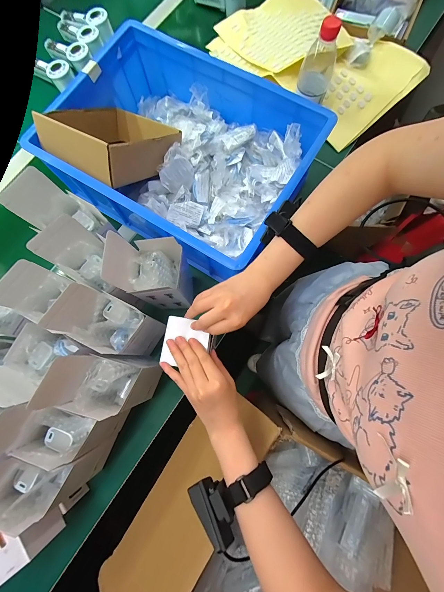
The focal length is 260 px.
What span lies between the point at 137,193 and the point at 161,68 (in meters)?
0.30

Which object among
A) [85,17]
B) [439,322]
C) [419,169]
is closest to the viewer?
[439,322]

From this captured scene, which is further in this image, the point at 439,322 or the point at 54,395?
the point at 54,395

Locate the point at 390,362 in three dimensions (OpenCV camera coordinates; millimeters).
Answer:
(133, 53, 205)

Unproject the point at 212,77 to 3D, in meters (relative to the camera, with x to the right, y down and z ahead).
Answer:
(-0.019, -0.433, 0.515)

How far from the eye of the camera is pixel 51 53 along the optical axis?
678 millimetres

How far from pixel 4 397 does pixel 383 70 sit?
93.2 cm

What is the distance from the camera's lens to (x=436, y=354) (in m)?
0.18

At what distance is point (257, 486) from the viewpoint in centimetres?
31.5

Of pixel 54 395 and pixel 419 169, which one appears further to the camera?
pixel 54 395

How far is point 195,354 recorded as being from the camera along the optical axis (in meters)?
0.36

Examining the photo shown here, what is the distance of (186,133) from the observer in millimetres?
577

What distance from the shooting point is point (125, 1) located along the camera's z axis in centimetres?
80.8

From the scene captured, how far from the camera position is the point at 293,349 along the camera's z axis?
438 millimetres

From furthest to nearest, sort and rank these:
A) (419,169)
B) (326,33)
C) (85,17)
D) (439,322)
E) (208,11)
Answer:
(208,11), (85,17), (326,33), (419,169), (439,322)

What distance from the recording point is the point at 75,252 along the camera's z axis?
0.39m

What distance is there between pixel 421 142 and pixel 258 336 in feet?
3.40

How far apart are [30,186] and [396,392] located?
49.8 centimetres

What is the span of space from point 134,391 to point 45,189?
35.9 cm

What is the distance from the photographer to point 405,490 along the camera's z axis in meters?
0.17

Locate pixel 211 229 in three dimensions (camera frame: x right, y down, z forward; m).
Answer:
(-0.023, -0.145, 0.568)

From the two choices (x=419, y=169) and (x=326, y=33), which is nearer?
(x=419, y=169)

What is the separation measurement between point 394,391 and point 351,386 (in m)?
0.06
